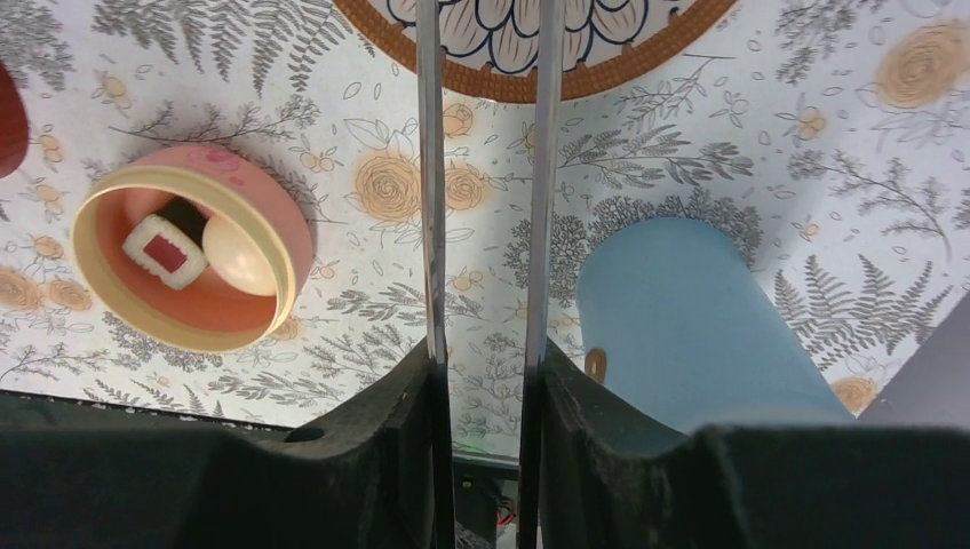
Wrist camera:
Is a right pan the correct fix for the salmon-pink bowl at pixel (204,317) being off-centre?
no

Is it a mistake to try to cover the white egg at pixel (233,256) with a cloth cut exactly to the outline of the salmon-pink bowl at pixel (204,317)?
no

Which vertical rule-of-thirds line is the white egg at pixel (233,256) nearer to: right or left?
left

